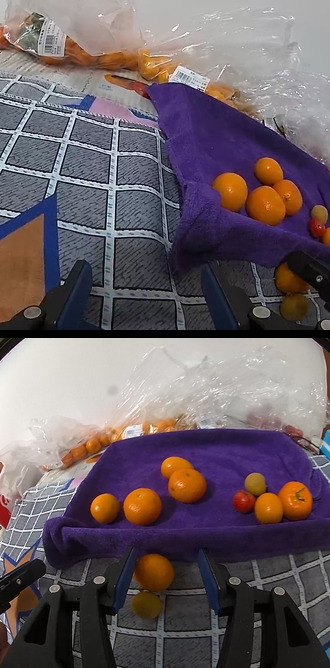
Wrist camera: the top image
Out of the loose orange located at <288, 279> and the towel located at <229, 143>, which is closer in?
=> The loose orange is nearer the lens.
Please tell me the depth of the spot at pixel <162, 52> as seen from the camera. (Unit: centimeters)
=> 35.8 centimeters.
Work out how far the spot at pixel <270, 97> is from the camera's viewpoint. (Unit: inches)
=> Around 15.0 inches.
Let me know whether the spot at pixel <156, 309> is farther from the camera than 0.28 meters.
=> no
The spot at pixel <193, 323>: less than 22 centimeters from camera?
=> yes
